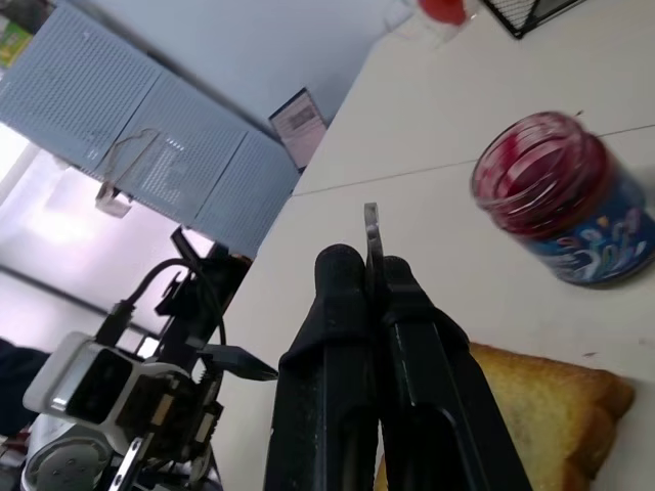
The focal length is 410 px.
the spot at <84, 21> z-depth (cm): 128
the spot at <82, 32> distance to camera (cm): 128
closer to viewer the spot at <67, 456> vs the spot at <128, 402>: spot at <128, 402>
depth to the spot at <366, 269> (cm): 9
